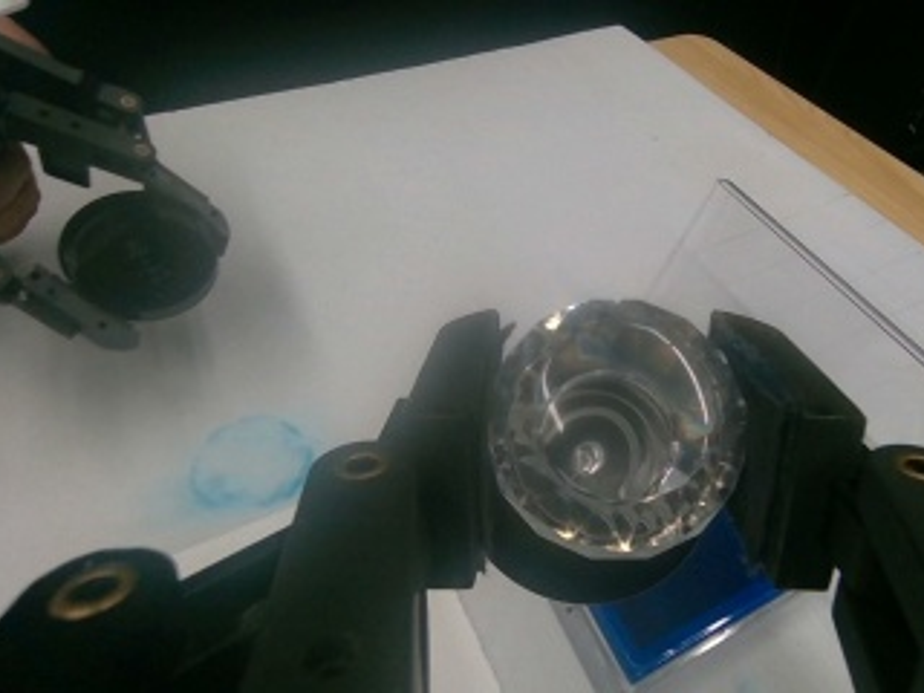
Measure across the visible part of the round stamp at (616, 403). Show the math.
Physical span ≈ 3.5 cm
Endpoints: (616, 301), (616, 558)
Span in the image = 558 - 301 = 257 px
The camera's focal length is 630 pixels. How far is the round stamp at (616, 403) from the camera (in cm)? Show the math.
Depth = focal length · physical span / span in the image = 630 · 3.5 / 257 = 8.6 cm
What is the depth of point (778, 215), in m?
0.40
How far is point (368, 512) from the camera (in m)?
0.06
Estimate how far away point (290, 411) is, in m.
0.28
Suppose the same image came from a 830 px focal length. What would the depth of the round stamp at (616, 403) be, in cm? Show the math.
Depth = focal length · physical span / span in the image = 830 · 3.5 / 257 = 11.3 cm
